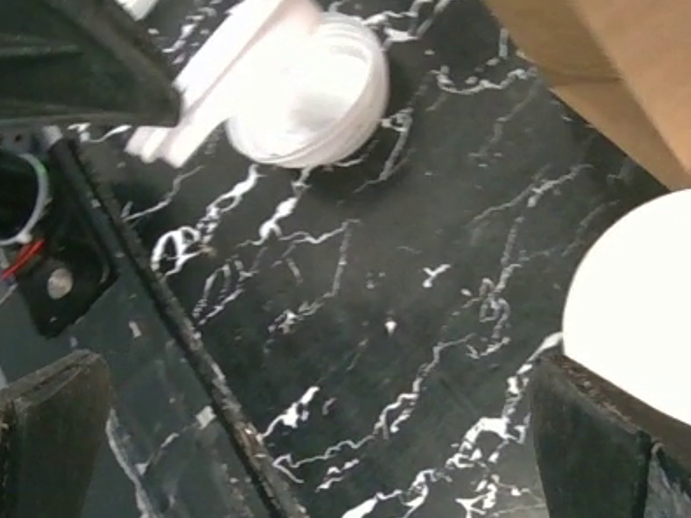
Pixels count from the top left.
How far is pixel column 67, row 378 from me, looking through this camera in cm? Round it.
13 centimetres
How far is pixel column 28, row 51 from me, looking through this camera in cm? Round it.
21 centimetres
How far is pixel column 310, row 480 from me, looking through this camera in cm? Round it.
39 centimetres
How far is pixel column 455, row 100 from me, looking through this camera in cm? Round it.
40 centimetres
How far is pixel column 21, row 340 from me, looking through this camera in cm? Round it.
51 centimetres
How far is pixel column 450, row 123 from me, looking through this camera in cm? Round it.
40 centimetres
Work out how far pixel column 286, row 468 is from the camera's viewpoint. Give it in cm. Round it.
40 centimetres
